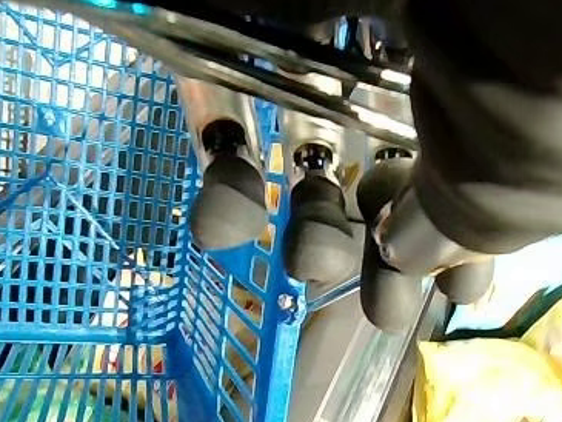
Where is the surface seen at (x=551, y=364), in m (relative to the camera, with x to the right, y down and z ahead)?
(0.264, 0.148, 0.438)

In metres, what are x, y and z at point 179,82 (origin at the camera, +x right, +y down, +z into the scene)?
(-0.025, -0.032, 0.130)

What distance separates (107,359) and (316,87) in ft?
1.231

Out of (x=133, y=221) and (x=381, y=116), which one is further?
(x=133, y=221)

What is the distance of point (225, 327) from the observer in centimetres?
33.0

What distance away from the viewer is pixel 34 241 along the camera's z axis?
16.21 inches

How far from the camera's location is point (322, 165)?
13.4cm

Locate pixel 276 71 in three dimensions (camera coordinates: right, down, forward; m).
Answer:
(-0.001, -0.027, 0.101)

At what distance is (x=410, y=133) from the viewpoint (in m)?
0.116

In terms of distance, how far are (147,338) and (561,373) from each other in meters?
0.393

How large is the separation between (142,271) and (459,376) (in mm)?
309

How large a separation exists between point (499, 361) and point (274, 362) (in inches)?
11.85

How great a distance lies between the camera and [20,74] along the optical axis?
1.261 feet

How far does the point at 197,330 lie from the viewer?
40.0 cm

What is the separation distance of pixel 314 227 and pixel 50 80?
34.3 cm

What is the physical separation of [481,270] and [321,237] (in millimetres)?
43

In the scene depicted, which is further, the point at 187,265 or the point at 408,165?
the point at 187,265

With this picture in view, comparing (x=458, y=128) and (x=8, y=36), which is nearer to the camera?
(x=458, y=128)

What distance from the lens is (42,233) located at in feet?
1.332

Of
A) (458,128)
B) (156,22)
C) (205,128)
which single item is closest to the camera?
(458,128)

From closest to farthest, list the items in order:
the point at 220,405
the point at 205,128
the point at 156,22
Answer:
the point at 156,22, the point at 205,128, the point at 220,405

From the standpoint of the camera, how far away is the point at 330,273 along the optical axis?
11.5cm

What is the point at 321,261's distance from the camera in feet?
0.374
